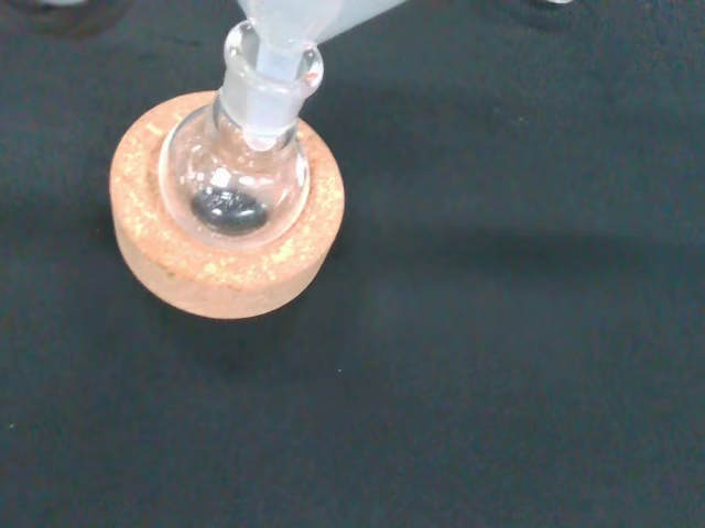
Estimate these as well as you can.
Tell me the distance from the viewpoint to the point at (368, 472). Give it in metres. 0.229 meters
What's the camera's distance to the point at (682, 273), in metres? 0.304 meters
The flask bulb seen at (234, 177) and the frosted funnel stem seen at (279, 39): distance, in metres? 0.056 meters
